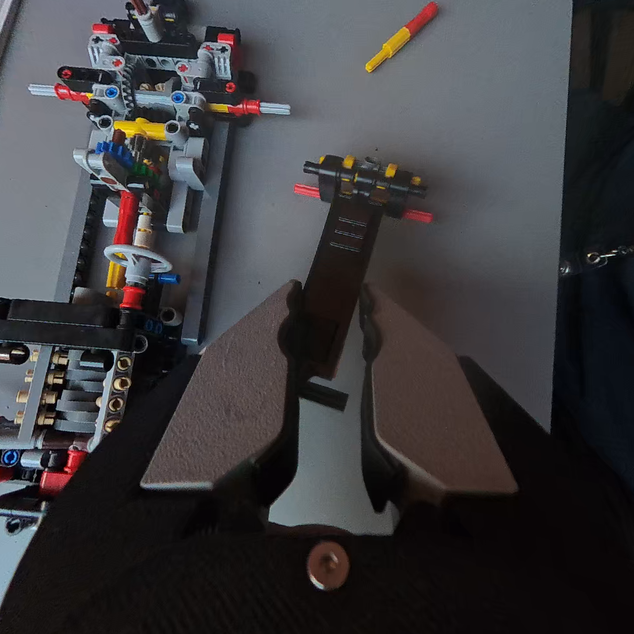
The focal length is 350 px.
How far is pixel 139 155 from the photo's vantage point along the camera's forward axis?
171 mm

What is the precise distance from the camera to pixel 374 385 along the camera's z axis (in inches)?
3.34

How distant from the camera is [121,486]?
65mm

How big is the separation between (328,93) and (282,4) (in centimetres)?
6.7

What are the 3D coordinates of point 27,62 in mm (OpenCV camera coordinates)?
(-167, -146, 213)

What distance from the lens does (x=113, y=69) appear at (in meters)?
0.18

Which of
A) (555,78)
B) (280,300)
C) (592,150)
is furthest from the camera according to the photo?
(592,150)

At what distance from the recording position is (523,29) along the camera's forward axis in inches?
8.02

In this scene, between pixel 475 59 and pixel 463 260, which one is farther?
pixel 475 59

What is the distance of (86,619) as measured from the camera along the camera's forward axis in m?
0.05

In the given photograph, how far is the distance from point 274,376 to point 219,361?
0.02m

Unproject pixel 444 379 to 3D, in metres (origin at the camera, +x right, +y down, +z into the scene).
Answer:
(0.031, 0.016, 0.085)

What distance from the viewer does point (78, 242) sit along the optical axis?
7.10 inches

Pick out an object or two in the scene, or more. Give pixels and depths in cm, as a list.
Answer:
- grey tabletop (480,118): 19.5 cm
- yellow-and-red pin (403,36): 19.8 cm

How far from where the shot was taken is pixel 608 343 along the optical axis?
0.21 metres

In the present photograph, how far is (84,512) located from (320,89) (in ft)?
0.72

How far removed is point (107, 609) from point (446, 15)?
28.9 centimetres

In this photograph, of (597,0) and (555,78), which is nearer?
(555,78)
